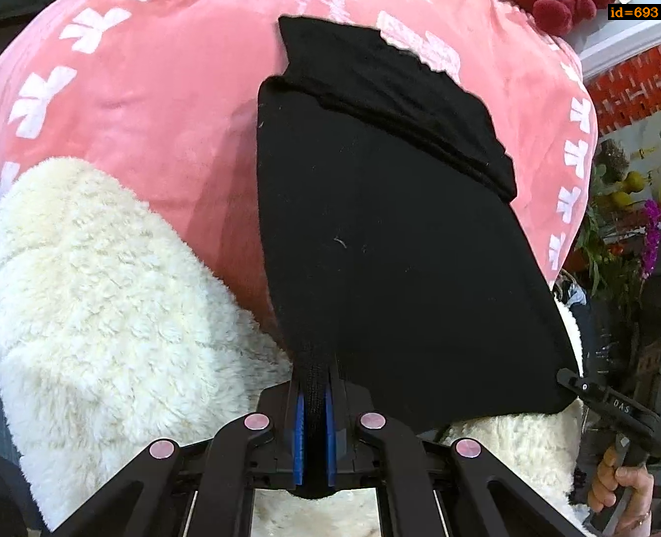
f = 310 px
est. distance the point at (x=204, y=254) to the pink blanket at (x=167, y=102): 188 mm.
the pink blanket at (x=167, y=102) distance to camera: 272 mm.
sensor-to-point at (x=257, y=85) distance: 307 mm.
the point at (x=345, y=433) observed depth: 72 mm.
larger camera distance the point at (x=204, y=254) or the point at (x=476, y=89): The point at (x=476, y=89).
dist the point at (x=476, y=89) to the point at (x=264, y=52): 455 mm.
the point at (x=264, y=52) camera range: 318 mm.
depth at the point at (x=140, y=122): 260 mm.
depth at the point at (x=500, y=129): 545 mm.
